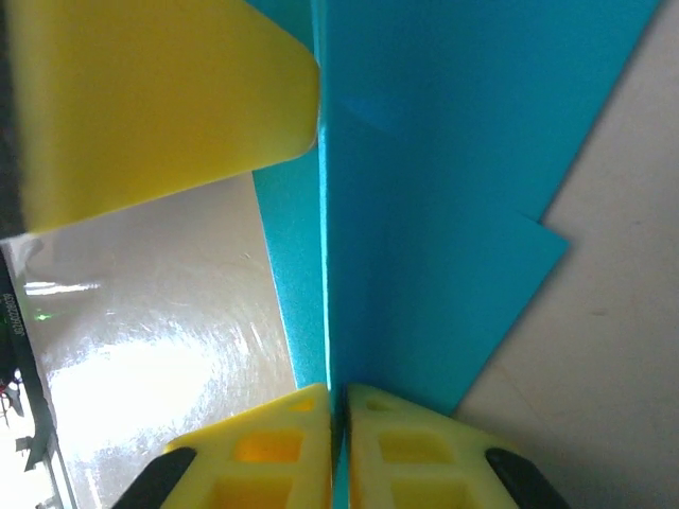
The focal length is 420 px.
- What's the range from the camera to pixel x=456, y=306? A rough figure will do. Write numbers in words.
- Eighty-one millimetres.
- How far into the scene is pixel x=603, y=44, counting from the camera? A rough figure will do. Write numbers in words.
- Sixty-two millimetres.
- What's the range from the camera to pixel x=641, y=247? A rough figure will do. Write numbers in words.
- Sixty millimetres.
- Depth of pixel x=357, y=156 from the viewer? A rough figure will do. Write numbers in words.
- Ninety-two millimetres.
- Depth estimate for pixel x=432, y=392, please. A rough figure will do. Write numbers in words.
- Eighty-five millimetres.
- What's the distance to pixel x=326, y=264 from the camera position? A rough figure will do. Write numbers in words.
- One hundred millimetres.
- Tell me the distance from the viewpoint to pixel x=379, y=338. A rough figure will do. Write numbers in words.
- Ninety-one millimetres.
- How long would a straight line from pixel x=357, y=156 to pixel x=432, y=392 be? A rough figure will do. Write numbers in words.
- Fifty-three millimetres.
